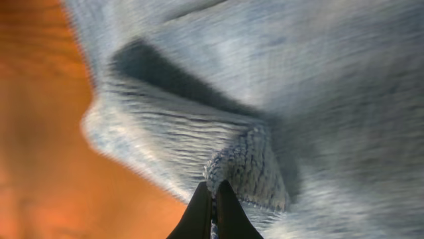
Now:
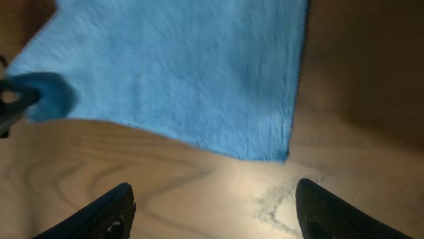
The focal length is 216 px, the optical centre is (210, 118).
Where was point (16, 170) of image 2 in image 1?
[16, 189]
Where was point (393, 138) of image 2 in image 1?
out of view
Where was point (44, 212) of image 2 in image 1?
out of view
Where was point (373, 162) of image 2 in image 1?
out of view
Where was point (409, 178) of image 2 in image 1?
out of view
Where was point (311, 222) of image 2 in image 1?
on the gripper
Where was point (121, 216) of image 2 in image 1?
on the gripper
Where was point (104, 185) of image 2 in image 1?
out of view
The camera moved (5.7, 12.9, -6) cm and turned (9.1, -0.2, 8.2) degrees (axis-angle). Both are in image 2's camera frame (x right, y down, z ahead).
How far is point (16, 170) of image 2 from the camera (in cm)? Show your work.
Match in image 1: (16, 189)
Lens distortion: small
Without the rotation = (16, 189) rotated by (-9.1, 0.2, -8.2) degrees = (17, 259)
Shift in y = 259 - 170 = 89 px
Pixels from centre = 259 - 118 = 141 px
Depth = (focal length * move down - pixels from centre * move ahead) / shift = (216 * 12.9 - 141 * (-6)) / 89 = (2786.4 - (-846)) / 89 = 3632.4 / 89 = 40.8 cm
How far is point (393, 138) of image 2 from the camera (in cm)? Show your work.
Match in image 1: out of view, so can't triangulate
Depth by eye ≈ 11.5 cm
